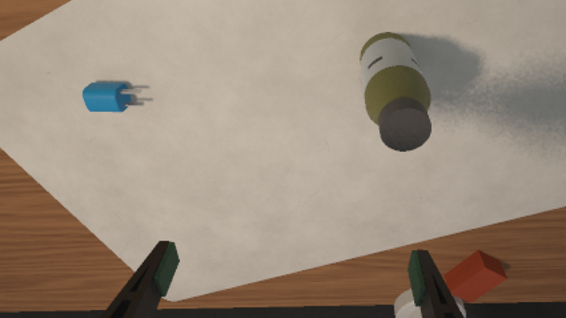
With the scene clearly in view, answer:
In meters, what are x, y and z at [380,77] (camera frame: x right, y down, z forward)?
(0.063, -0.052, 0.238)

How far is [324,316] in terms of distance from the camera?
27.06 inches

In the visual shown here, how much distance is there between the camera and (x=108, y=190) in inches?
17.40

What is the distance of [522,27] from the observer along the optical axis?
0.918 ft

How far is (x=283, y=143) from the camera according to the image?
0.374 metres

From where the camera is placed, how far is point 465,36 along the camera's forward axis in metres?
0.290

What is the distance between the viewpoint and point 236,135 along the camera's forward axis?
37.5cm

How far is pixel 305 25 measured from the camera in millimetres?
302

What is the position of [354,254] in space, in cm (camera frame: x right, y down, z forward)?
(8.8, 11.6, 46.0)

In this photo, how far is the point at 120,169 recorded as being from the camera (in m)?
0.421

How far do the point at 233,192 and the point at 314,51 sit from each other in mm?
185

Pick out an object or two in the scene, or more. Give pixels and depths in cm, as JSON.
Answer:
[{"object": "plug", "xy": [109, 97], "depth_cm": 33.9}, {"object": "block", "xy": [474, 276], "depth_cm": 42.2}, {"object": "bottle", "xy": [396, 92], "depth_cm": 22.5}]
